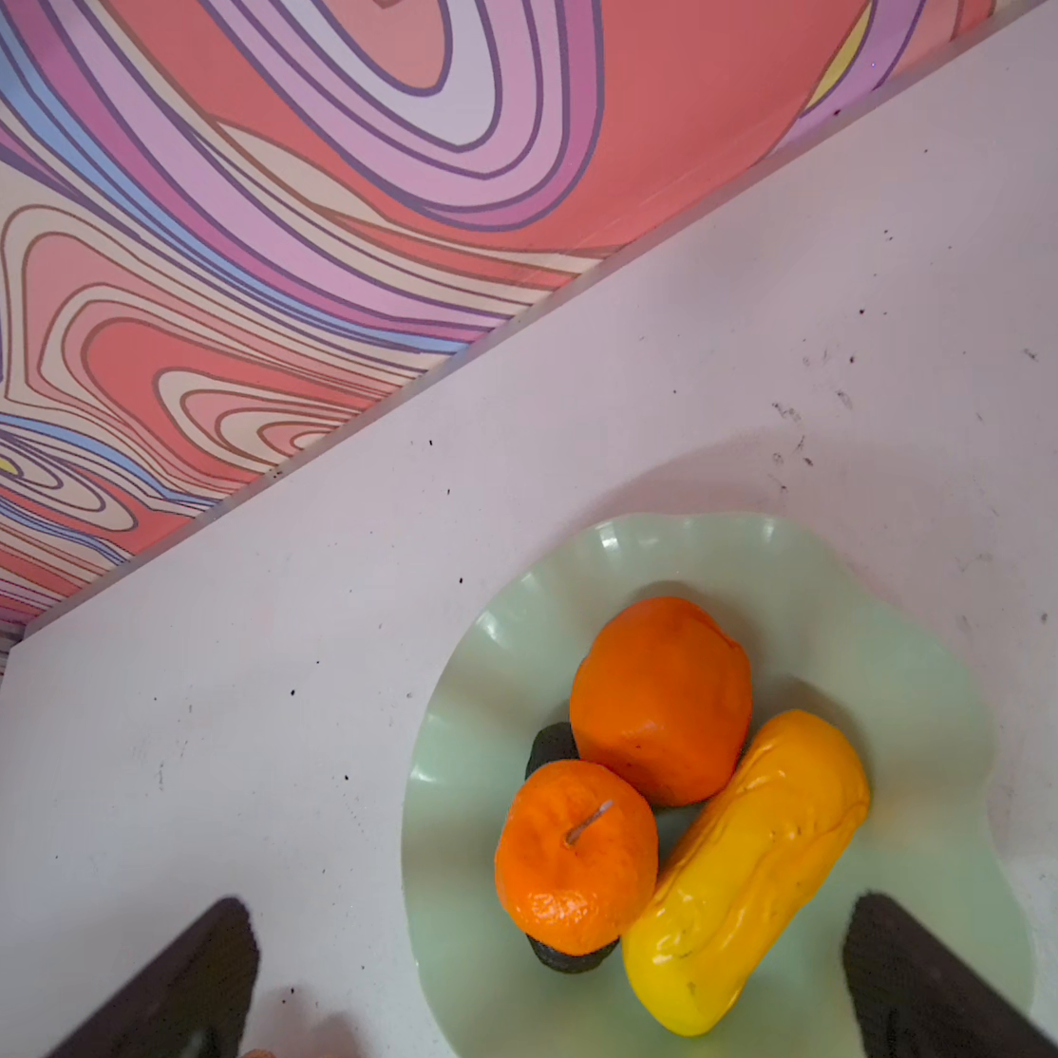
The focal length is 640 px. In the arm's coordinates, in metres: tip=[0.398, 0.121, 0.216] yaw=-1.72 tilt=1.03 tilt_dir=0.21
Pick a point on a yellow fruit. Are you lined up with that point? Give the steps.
Yellow fruit: at (758, 852)
Going straight down, the gripper lands at: (778, 916)
Error right in the picture ≈ -0.002 m
Error up in the picture ≈ 0.019 m
Picture right, in the arm's axes = (cos(yaw), sin(yaw)) = (cos(-1.72), sin(-1.72)) = (-0.149, -0.989)
Picture up, in the arm's axes = (-sin(yaw), cos(yaw)) = (0.989, -0.149)
Move = error right * picture right + error up * picture up = -0.002 * (-0.149, -0.989) + 0.019 * (0.989, -0.149) = (0.019, -0.001) m
New position = tip + move = (0.398, 0.121) + (0.019, -0.001) = (0.417, 0.120) m
Distance to move = sqrt(0.019^2 + (-0.001)^2) = 0.019 m
Lined up (within 0.02 m)? 0.019 < 0.02, so yes
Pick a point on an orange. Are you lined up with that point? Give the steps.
Orange: at (663, 694)
Going straight down, the gripper lands at: (778, 916)
Error right in the picture ≈ -0.021 m
Error up in the picture ≈ 0.068 m
Picture right, in the arm's axes = (cos(yaw), sin(yaw)) = (cos(-1.72), sin(-1.72)) = (-0.149, -0.989)
Picture up, in the arm's axes = (-sin(yaw), cos(yaw)) = (0.989, -0.149)
Move = error right * picture right + error up * picture up = -0.021 * (-0.149, -0.989) + 0.068 * (0.989, -0.149) = (0.070, 0.011) m
New position = tip + move = (0.398, 0.121) + (0.070, 0.011) = (0.468, 0.132) m
Distance to move = sqrt(0.070^2 + 0.011^2) = 0.071 m
Lined up (within 0.02 m)? 0.071 >= 0.02, so no
